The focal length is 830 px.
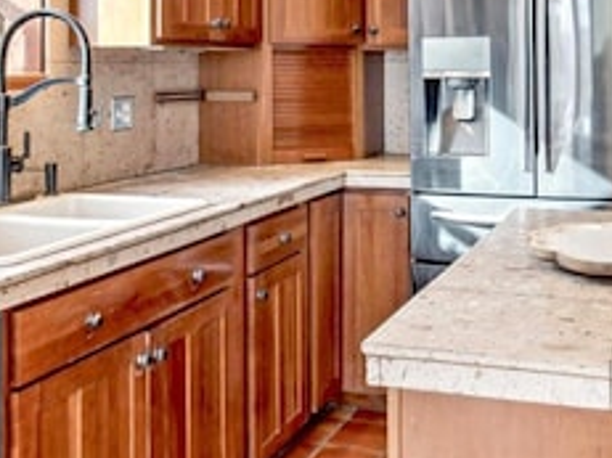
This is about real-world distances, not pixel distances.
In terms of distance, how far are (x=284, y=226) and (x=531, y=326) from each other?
5.30 ft

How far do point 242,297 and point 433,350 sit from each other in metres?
1.44

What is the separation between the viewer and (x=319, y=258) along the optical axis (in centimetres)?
314

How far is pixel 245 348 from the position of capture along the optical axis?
2.65m

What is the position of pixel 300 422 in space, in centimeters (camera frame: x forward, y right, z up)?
(311, 0, -66)

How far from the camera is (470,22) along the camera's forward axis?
2937 millimetres

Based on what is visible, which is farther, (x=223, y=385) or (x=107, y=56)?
(x=107, y=56)

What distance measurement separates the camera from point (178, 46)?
9.51 feet

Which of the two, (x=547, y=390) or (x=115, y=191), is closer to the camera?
(x=547, y=390)

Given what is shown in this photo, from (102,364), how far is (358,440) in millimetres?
1348

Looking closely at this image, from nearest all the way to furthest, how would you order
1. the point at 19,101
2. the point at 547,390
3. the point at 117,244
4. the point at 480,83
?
the point at 547,390
the point at 117,244
the point at 19,101
the point at 480,83

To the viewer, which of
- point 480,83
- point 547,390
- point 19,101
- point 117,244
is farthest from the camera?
point 480,83

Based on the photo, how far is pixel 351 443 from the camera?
3.12 metres

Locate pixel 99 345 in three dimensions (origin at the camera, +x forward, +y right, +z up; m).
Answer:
(2.02, -0.44, -0.24)

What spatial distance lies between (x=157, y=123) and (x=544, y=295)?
2.21 metres

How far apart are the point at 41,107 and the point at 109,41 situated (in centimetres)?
30

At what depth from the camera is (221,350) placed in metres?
2.52

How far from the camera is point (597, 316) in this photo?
135cm

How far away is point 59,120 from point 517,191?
157cm

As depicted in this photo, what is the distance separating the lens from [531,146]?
2.89 meters

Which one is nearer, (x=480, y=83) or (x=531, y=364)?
(x=531, y=364)

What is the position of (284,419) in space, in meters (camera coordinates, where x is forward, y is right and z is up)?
(2.97, -0.05, -0.62)

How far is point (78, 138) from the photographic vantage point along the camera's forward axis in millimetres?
2965
